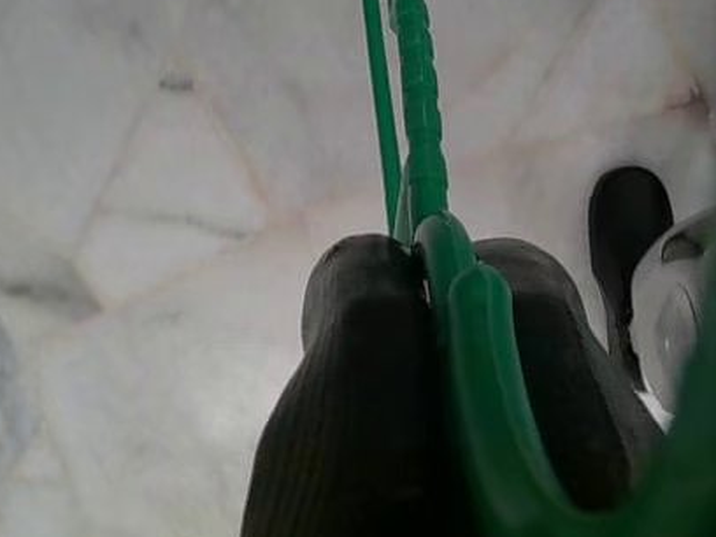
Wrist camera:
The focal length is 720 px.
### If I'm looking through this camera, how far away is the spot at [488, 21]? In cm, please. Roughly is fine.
59

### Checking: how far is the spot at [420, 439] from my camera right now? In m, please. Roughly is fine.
0.07

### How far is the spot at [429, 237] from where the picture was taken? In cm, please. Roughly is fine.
9

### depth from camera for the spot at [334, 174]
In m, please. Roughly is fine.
0.64

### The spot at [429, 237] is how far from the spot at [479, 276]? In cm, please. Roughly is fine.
2

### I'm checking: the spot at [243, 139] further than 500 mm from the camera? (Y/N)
Y

